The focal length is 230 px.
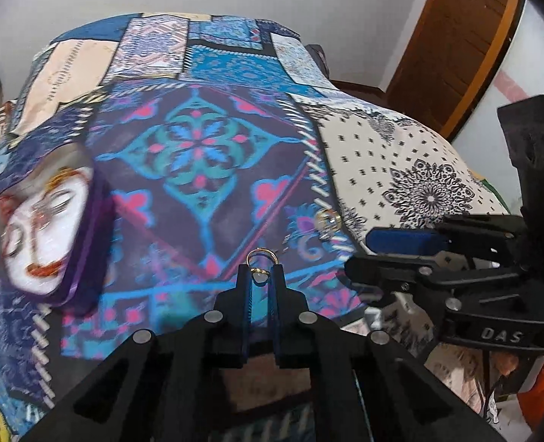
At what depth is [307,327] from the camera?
0.243ft

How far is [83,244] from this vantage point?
81mm

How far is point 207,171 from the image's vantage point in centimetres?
15.0

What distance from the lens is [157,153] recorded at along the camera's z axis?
146mm

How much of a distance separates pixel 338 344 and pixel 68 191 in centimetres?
15.2

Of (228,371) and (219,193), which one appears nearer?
(228,371)

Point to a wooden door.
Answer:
(454,42)

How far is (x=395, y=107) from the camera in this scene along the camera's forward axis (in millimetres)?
1683

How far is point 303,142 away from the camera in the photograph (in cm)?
18.3

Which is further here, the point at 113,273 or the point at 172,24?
the point at 172,24

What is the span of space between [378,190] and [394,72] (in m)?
2.111

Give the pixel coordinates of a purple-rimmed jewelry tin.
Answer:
[49, 235]

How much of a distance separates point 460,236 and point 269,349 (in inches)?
5.24

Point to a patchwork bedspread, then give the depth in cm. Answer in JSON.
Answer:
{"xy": [201, 151], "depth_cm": 15.4}

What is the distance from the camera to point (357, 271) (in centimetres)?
12.1

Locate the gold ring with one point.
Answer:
[261,260]

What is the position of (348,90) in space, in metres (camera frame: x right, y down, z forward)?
(0.664, -1.105, 1.683)

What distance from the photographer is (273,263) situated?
0.139 metres

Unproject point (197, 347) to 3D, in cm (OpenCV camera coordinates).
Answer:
(-2.3, 4.1, 6.4)

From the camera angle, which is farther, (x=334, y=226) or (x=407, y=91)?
(x=407, y=91)

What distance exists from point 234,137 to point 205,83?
0.099 m
